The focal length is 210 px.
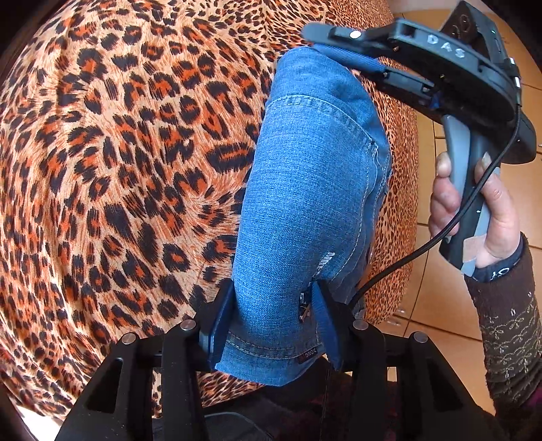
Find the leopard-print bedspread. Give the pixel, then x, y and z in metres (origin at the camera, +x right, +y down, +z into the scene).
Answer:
(119, 170), at (-0.090, -0.035, 0.095)

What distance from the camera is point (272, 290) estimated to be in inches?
3.76

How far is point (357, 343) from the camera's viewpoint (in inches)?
2.50

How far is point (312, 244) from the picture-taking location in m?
0.098

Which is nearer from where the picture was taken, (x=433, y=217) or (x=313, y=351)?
(x=313, y=351)

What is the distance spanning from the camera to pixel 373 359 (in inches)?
2.04

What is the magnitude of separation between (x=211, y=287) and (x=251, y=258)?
65 mm

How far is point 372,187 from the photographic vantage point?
11.4 centimetres

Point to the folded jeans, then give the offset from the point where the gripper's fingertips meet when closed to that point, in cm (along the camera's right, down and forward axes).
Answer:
(312, 204), offset (1.9, -4.7, -3.7)

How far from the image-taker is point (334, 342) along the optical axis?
2.68 inches

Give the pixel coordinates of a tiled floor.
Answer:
(457, 305)

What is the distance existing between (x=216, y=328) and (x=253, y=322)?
30mm

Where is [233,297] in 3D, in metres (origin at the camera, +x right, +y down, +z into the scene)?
(-0.019, 0.034, 0.101)

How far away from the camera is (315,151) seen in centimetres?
9.3

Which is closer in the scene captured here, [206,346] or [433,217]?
[206,346]

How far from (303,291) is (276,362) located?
49 mm

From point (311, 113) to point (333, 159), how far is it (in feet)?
0.086

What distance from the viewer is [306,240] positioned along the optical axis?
9.6 cm

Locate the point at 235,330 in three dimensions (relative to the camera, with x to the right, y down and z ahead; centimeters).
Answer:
(-1.9, 5.3, 10.1)

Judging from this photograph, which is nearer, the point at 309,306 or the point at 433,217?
the point at 309,306
